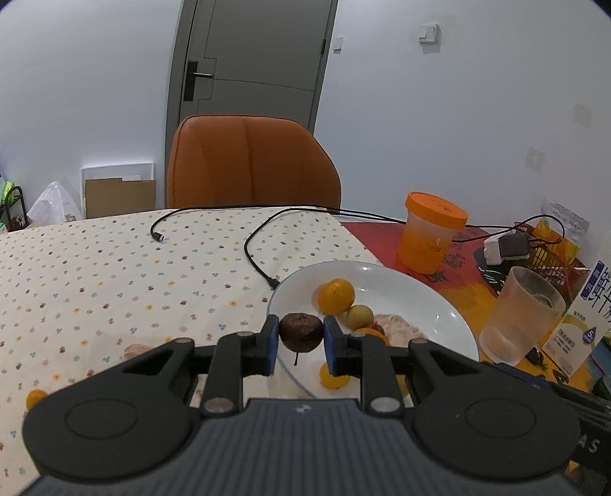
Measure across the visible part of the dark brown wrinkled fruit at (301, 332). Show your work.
Real size ≈ 2.0 cm
Opposite edges: (301, 313), (301, 353)
Apparent size = 353 - 313 = 40 px
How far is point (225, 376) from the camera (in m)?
0.073
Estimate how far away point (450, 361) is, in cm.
8.1
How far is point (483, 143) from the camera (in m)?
0.690
